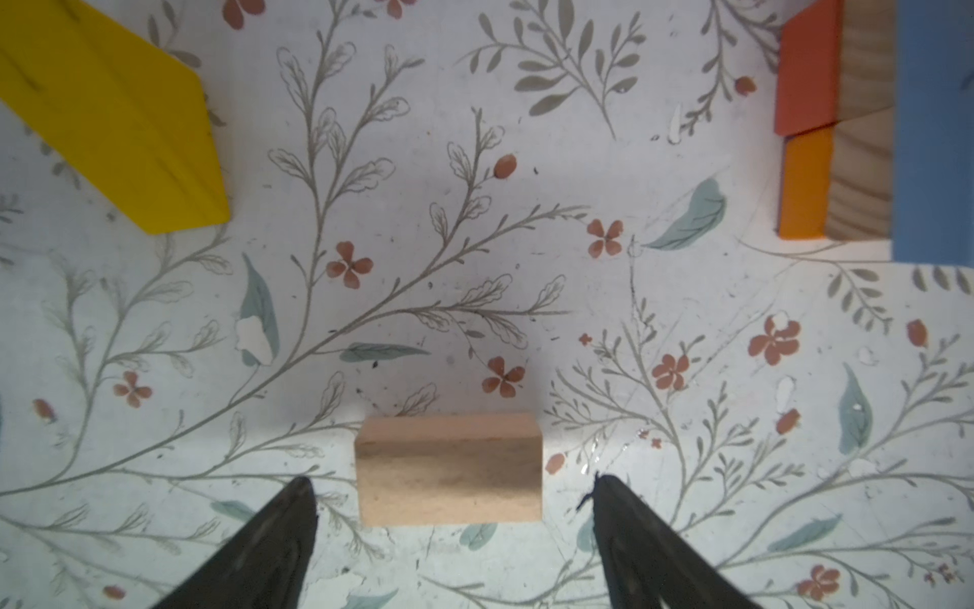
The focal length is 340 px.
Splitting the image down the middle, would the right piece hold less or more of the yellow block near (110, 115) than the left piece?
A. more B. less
B.
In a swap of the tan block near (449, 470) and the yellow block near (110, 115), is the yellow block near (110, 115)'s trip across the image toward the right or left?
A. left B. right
B.
